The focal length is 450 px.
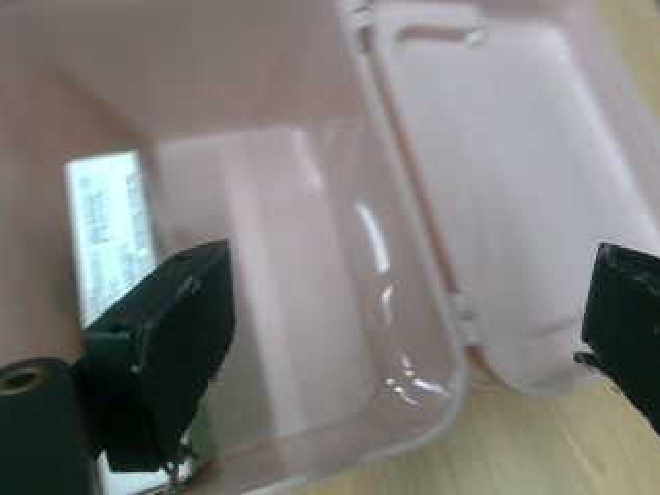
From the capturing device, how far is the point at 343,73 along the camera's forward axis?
0.247m

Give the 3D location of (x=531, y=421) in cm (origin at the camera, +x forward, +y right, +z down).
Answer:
(27.6, 12.8, 11.1)

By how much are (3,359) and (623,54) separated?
20.22 inches

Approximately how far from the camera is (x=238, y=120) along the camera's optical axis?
31.6 cm

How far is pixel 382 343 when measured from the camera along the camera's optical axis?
280mm

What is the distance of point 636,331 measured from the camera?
0.076 metres

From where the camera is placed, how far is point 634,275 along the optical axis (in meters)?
0.076

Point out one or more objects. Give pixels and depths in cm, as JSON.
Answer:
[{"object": "box", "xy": [269, 194], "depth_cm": 31.0}, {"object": "lid", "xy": [535, 186], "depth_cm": 32.5}]

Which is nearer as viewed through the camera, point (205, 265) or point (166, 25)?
point (205, 265)

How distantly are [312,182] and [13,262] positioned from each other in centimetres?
18.0

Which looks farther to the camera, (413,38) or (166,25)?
(413,38)

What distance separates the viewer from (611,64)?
35.8 cm

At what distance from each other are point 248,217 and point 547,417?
0.234 metres

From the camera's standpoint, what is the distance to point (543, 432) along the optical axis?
274 mm

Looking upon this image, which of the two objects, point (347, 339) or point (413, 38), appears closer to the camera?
point (347, 339)

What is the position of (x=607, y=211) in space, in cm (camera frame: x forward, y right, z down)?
(32.3, 21.0, -2.7)

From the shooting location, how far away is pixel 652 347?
7.2cm

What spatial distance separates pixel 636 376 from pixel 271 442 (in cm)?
22.3
